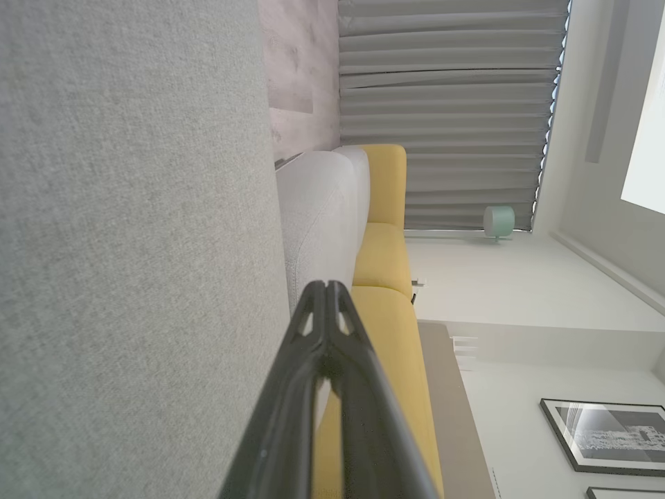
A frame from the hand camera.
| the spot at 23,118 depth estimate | 0.11m |
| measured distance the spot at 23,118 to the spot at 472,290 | 2.55m |
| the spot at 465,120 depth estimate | 3.42m |
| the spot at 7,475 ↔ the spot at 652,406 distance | 2.44m |
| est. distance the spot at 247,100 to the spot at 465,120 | 3.61m |
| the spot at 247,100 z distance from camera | 0.29m |
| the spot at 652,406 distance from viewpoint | 1.65m |
